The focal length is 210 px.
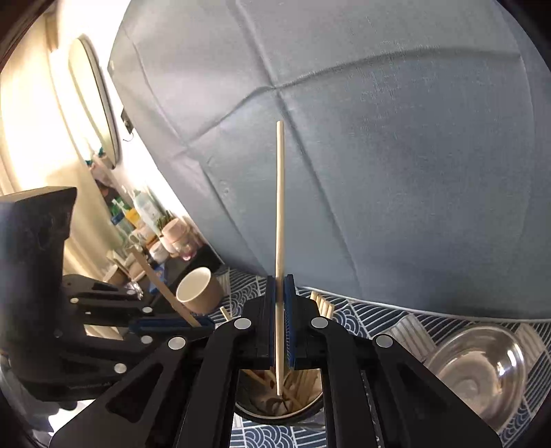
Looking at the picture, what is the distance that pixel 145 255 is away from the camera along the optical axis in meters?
0.640

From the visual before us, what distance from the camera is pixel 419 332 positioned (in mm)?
218

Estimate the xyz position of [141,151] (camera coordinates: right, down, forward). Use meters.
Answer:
(-0.332, -0.193, 0.425)

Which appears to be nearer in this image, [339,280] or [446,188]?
[446,188]

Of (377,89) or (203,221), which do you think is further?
(203,221)

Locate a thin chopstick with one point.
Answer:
(280,214)

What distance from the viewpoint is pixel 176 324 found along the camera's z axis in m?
0.120

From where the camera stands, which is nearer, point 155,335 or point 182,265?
point 155,335

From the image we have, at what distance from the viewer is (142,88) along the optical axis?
248 millimetres

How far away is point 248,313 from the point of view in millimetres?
90

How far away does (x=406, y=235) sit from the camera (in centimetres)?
17.6

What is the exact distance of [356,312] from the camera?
0.984 feet

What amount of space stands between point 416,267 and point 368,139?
14.8cm

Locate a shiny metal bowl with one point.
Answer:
[482,361]

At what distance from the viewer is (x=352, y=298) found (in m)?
0.317

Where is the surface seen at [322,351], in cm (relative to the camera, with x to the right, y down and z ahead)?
(1.8, 4.5, 6.7)

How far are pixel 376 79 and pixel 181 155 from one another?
0.309 m

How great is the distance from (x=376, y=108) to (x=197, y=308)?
45.5 cm

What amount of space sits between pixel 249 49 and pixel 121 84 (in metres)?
0.362
